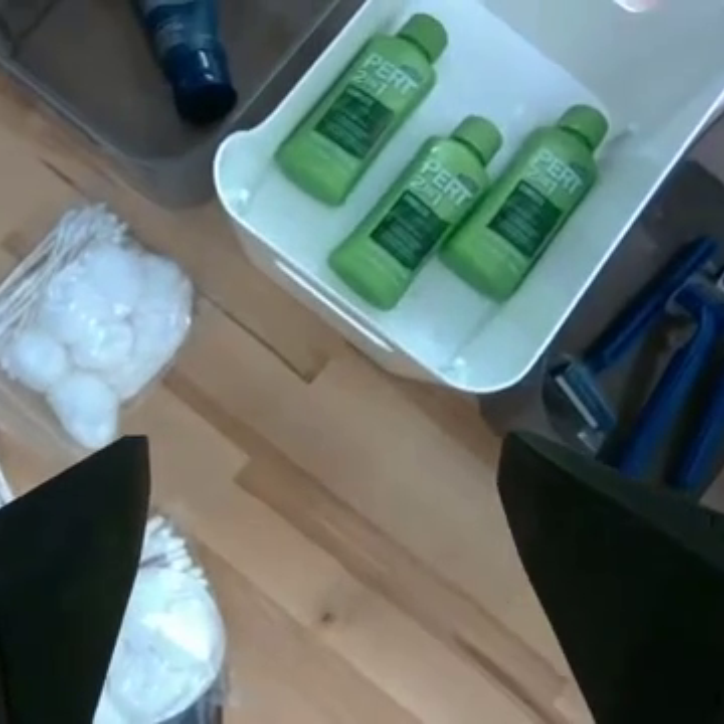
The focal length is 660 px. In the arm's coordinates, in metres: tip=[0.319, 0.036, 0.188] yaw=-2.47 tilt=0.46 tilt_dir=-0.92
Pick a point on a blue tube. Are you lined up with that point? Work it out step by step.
Blue tube: pixel (194, 37)
Spot straight below the gripper: (295, 440)
Gap right in the picture ≈ -0.046 m
Gap up in the picture ≈ 0.180 m
Picture right, in the arm's axes = (cos(yaw), sin(yaw)) = (cos(-2.47), sin(-2.47)) = (-0.783, -0.622)
Picture up, in the arm's axes = (-sin(yaw), cos(yaw)) = (0.622, -0.783)
Move = gap right × picture right + gap up × picture up = -0.046 × (-0.783, -0.622) + 0.180 × (0.622, -0.783) = (0.148, -0.112) m
New position = tip + move = (0.319, 0.036) + (0.148, -0.112) = (0.467, -0.076) m
Length of the move = √(0.148² + (-0.112)²) = 0.186 m
Lined up (within 0.02 m)? 0.186 ≥ 0.02, so no
